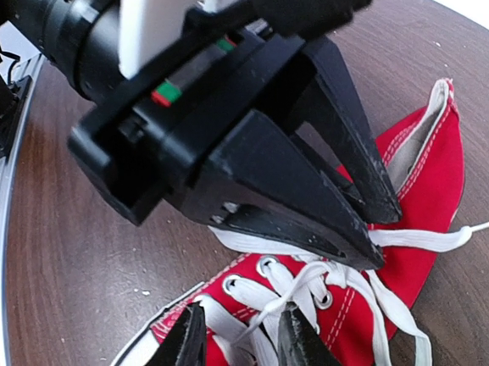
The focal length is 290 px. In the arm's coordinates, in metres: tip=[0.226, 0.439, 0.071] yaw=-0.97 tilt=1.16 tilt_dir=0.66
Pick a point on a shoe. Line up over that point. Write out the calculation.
Shoe: at (411, 205)
Going straight down, the gripper lands at: (244, 319)
Offset right in the picture ≈ 0.087 m
Offset up in the picture ≈ 0.048 m
Picture right, in the arm's axes = (cos(yaw), sin(yaw)) = (cos(-0.97), sin(-0.97)) = (0.565, -0.825)
Picture up, in the arm's axes = (-sin(yaw), cos(yaw)) = (0.825, 0.565)
Move = offset right × picture right + offset up × picture up = 0.087 × (0.565, -0.825) + 0.048 × (0.825, 0.565) = (0.089, -0.045) m
Goal = tip + move = (0.226, 0.439) + (0.089, -0.045) = (0.315, 0.394) m
Distance to move = √(0.089² + (-0.045)²) = 0.100 m
Already lined up (within 0.02 m)? 0.100 ≥ 0.02, so no
